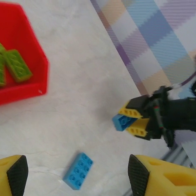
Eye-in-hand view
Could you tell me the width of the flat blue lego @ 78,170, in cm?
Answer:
4.0 centimeters
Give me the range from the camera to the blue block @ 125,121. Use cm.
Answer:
Maybe 36.3 centimeters.
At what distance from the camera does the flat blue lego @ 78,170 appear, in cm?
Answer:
Roughly 31.1 centimeters.
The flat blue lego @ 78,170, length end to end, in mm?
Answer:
66 millimeters or so.
